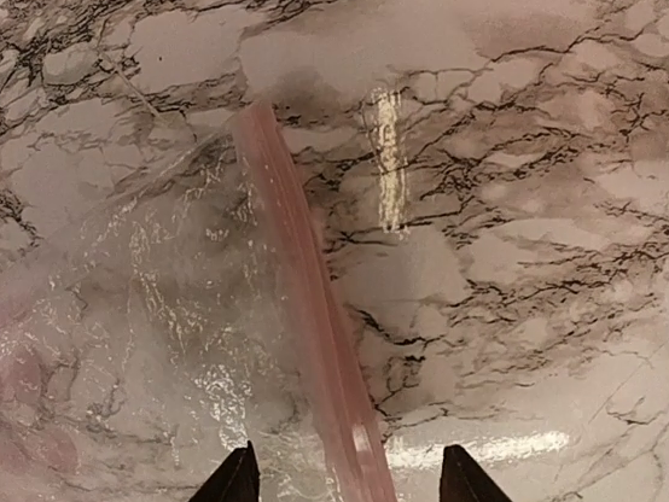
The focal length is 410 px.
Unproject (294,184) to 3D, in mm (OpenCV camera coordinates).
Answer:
(-15, -24, 145)

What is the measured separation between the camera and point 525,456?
0.440 feet

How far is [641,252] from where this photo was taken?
5.15 inches

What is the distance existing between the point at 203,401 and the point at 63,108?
149mm

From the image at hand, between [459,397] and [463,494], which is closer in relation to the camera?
[463,494]

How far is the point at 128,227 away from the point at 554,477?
20.2 cm

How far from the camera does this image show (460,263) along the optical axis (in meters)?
0.139

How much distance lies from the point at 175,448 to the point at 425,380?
0.106m

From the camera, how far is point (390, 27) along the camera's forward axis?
142 mm

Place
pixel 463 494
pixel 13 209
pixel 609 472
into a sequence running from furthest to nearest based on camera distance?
pixel 13 209 > pixel 609 472 > pixel 463 494

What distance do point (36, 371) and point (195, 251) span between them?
0.359 ft

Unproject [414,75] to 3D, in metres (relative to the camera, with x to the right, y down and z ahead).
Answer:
(0.030, -0.066, 0.141)

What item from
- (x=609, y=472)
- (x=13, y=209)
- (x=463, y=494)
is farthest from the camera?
(x=13, y=209)

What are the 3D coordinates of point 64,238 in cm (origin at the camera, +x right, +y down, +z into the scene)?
(-12.1, -0.6, 15.5)

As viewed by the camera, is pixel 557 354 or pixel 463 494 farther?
pixel 557 354

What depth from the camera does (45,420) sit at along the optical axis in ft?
0.511

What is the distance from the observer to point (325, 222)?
0.143 m

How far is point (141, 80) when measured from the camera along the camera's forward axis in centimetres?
15.2

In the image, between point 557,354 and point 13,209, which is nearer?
point 557,354

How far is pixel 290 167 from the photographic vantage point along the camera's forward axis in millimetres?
145

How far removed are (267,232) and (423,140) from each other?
65 mm

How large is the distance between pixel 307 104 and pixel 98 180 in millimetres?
95

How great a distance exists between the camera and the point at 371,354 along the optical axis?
141mm
